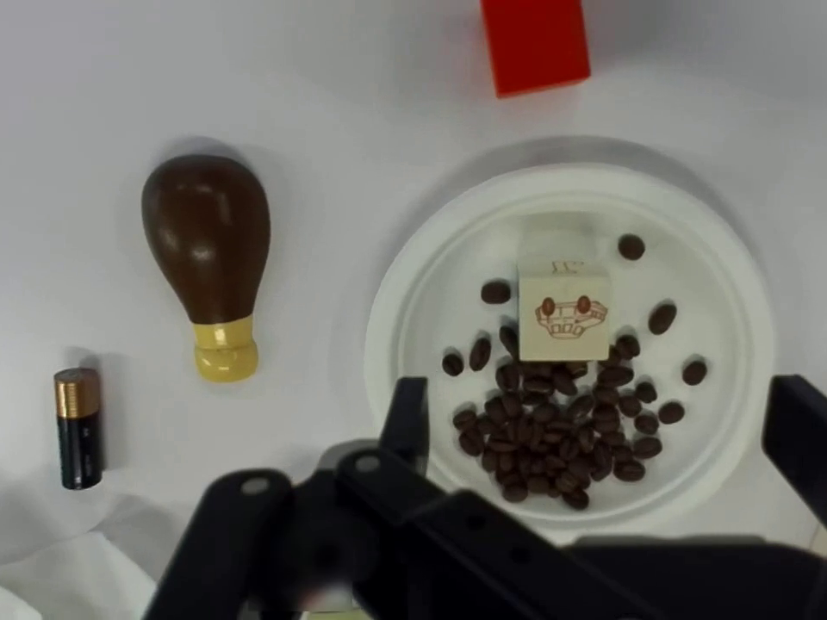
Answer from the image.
### What would the battery measure tip to tip, in inches? Reply in plain English.
The overall length of the battery works out to 1.9 in.

### which is deeper the red cube at (535,48) or the battery
Reply in plain English.
Between the red cube at (535,48) and the battery, the greater distance from the camera belongs to the battery.

